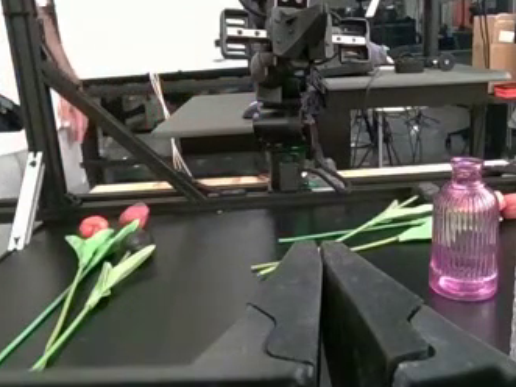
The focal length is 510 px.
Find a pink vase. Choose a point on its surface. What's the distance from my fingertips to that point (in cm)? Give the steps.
Where the fingertips would meet: pixel (328, 261), depth ≈ 10.9 cm
Pink vase: pixel (465, 205), depth ≈ 45.2 cm
Ahead = object depth - fingertip depth = 45.2 - 10.9 = 34.3 cm
Right of the fingertips ≈ 15.5 cm
Down from the fingertips ≈ 0.9 cm
Distance = sqrt(ahead^2 + right^2 + down^2) = sqrt(34.3^2 + 15.5^2 + 0.9^2) = 37.7 cm
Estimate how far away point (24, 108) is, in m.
0.716
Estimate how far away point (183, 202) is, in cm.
75.5
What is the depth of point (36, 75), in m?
0.706
